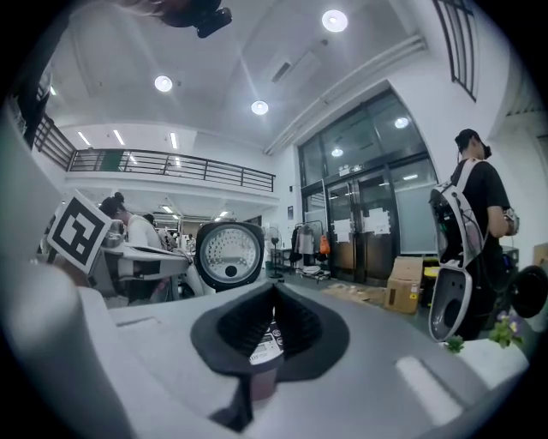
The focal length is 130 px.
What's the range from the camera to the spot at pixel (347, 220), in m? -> 2.97 m
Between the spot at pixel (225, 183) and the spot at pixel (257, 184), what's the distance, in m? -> 1.22 m
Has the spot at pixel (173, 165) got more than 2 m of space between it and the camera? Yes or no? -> yes
